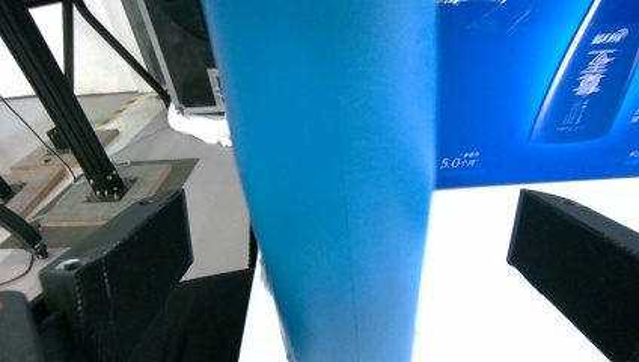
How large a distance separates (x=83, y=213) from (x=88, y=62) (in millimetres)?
1817

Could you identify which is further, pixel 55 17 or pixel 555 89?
pixel 55 17

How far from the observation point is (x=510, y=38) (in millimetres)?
235

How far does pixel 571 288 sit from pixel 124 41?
2.829 meters

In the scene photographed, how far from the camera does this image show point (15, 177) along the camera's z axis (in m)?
1.683

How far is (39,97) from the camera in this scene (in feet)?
3.869

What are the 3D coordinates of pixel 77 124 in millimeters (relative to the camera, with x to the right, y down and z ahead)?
(-939, -218, 1264)

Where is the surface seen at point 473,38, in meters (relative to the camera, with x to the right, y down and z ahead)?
(0.112, -0.103, 0.235)

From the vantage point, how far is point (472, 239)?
0.263m

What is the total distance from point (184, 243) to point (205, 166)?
1609mm

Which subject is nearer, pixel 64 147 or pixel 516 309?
pixel 516 309

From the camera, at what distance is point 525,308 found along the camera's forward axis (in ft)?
0.694

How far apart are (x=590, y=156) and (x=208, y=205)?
50.30 inches

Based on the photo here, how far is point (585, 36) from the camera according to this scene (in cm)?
23.3

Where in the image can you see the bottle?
[332, 174]

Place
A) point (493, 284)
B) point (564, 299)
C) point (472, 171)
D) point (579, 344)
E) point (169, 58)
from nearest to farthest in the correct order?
point (564, 299) → point (579, 344) → point (493, 284) → point (472, 171) → point (169, 58)

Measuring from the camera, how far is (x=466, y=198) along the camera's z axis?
0.994 ft

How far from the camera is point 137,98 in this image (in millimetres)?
2514
